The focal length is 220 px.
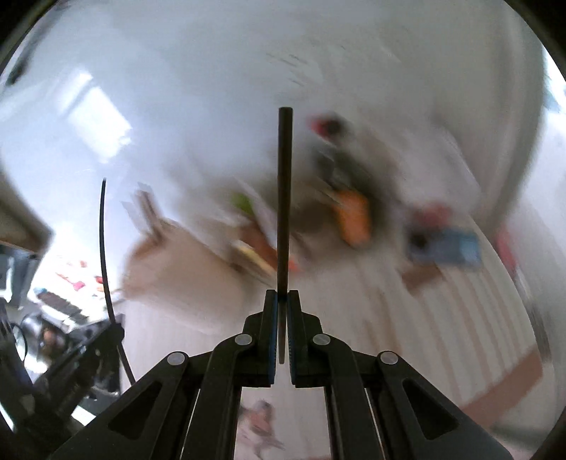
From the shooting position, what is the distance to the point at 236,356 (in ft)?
0.221

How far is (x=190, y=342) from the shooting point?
421 millimetres

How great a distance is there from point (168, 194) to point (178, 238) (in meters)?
0.121

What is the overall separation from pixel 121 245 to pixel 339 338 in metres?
0.531

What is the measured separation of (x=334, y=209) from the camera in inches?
12.82

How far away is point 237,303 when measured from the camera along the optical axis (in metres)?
0.386

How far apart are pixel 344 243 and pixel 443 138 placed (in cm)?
26.1

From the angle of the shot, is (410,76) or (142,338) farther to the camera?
(142,338)

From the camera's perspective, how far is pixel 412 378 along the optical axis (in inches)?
2.02

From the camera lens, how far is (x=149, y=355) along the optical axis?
17.32 inches

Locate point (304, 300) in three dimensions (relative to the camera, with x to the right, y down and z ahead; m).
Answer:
(0.040, 0.115, 0.386)

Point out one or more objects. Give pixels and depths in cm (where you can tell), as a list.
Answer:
- holder (170,276): 27.2 cm
- blue phone (449,248): 31.5 cm
- dark chopstick (284,197)
- brown coaster (422,277): 31.8 cm

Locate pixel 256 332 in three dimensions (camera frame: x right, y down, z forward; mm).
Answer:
(-11, 40, 86)

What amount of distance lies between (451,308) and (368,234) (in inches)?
8.11

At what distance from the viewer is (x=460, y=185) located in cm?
24.8

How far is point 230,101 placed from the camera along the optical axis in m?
0.270

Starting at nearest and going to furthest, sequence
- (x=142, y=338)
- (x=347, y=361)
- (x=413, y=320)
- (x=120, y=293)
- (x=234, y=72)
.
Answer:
(x=347, y=361), (x=234, y=72), (x=413, y=320), (x=142, y=338), (x=120, y=293)

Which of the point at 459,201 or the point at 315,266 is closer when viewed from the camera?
the point at 459,201
